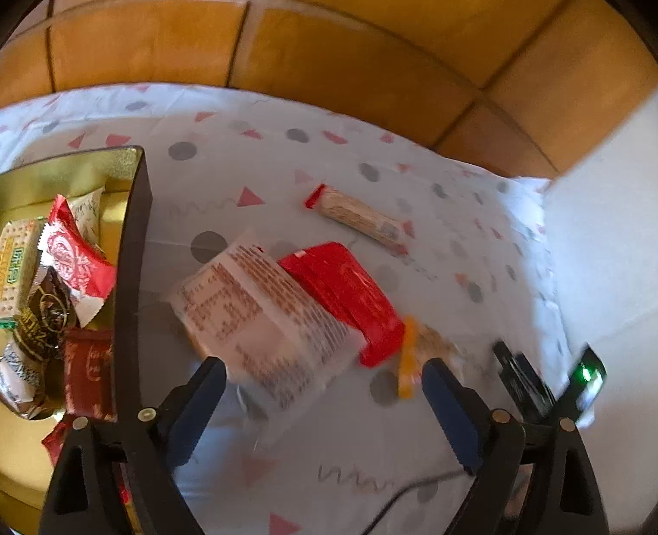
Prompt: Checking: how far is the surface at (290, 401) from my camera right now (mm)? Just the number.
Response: 139

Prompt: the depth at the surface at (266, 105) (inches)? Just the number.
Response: 12.2

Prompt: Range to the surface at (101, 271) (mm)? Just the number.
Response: 118

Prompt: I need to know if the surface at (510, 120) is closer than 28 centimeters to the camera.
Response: No

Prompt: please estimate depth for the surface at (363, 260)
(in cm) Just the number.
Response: 25.6

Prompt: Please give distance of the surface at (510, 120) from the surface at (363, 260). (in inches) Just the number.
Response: 17.3

